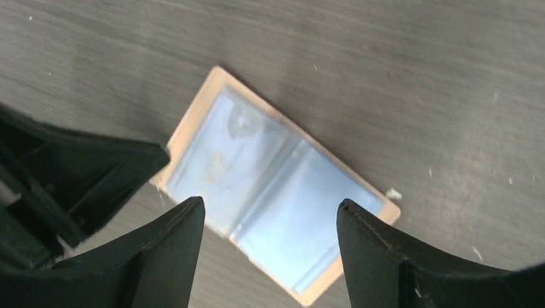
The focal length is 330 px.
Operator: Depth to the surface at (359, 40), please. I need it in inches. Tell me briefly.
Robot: Along the camera's viewing axis, the surface at (359, 40) is 8.0 in out.
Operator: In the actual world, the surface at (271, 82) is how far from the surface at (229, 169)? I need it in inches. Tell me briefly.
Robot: The straight-line distance between the surface at (271, 82) and the surface at (229, 169) is 2.8 in.
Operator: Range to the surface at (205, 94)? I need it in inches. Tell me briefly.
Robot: The surface at (205, 94) lies at roughly 9.4 in from the camera.
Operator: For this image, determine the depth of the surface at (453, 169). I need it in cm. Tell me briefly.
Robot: The estimated depth of the surface at (453, 169) from the camera is 19.9 cm.
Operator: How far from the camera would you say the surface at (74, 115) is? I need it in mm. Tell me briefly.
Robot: The depth of the surface at (74, 115) is 279 mm.
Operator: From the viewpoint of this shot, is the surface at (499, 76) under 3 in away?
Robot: no
